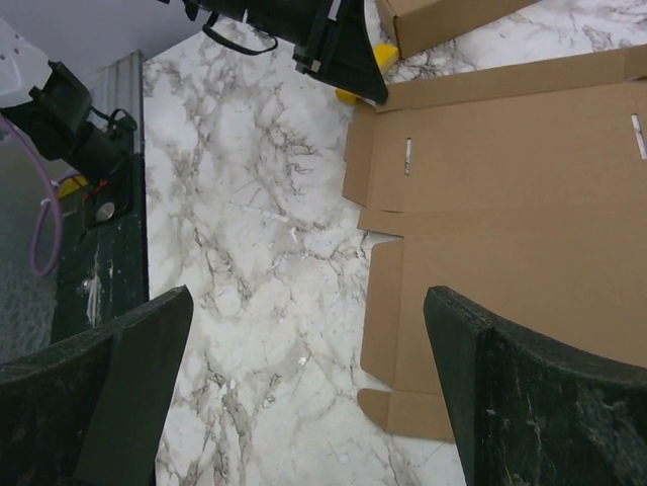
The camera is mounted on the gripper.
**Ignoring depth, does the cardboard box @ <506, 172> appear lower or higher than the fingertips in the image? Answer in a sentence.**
In the image, the cardboard box @ <506, 172> appears higher than the fingertips.

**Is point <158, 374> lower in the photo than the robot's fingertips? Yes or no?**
Yes.

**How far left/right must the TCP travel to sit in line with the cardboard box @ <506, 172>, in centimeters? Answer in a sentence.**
Lining my fingers up with the cardboard box @ <506, 172> takes a sideways move of 17.5 centimeters to the right.

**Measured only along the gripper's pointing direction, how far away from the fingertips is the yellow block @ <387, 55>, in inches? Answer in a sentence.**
The axial distance from the jaws to the yellow block @ <387, 55> is 15.3 inches.

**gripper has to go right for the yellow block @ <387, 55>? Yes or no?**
Yes.

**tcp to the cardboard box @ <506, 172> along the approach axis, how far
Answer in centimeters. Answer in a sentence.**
Measured along the approach axis, the fingertips are short of the cardboard box @ <506, 172> by 19.6 centimeters.

